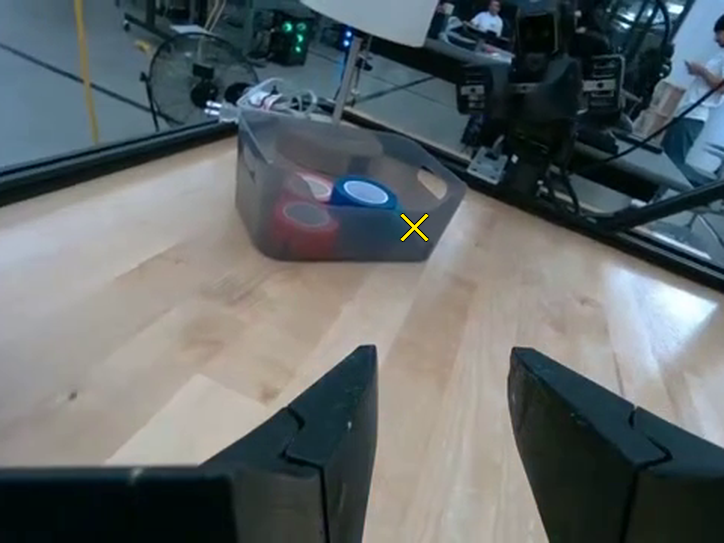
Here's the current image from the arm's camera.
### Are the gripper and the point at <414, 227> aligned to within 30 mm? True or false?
false

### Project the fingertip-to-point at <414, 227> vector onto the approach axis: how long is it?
Estimated 348 mm.

